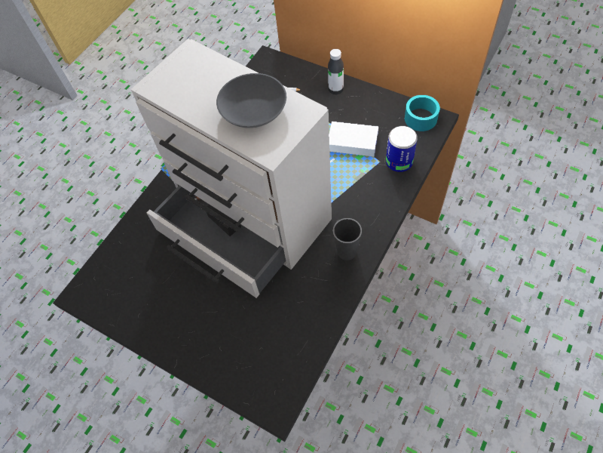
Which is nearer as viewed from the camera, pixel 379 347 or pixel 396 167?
pixel 396 167

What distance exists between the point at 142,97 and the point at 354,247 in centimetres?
58.2

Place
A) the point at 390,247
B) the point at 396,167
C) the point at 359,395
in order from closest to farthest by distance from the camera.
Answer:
the point at 396,167 < the point at 359,395 < the point at 390,247

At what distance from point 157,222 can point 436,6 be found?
3.039 feet

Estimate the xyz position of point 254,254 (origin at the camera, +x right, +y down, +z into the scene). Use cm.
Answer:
(-11.9, 7.1, 138.2)

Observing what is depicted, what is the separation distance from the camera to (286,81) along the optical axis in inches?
66.71

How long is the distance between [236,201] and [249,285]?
19.9 centimetres

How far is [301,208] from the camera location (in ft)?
4.01

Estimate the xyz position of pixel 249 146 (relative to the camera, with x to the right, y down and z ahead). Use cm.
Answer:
(-10.0, -15.3, 104.5)

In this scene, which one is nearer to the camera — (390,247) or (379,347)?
(379,347)

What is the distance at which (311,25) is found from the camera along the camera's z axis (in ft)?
5.76

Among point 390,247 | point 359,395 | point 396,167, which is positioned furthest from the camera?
point 390,247

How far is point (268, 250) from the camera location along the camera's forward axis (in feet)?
4.55

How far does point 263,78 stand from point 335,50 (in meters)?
0.53

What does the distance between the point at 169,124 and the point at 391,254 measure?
1.34 metres

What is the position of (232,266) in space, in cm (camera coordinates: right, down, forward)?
(-16.0, 9.2, 127.6)

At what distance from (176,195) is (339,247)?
17.57 inches

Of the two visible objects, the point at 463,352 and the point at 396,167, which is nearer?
the point at 396,167

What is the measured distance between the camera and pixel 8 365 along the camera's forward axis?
2.12 meters

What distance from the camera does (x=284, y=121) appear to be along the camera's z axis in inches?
42.10

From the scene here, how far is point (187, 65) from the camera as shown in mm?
1165

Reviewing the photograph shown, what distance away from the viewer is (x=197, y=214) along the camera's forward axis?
145.4cm

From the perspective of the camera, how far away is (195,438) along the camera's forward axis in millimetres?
1942
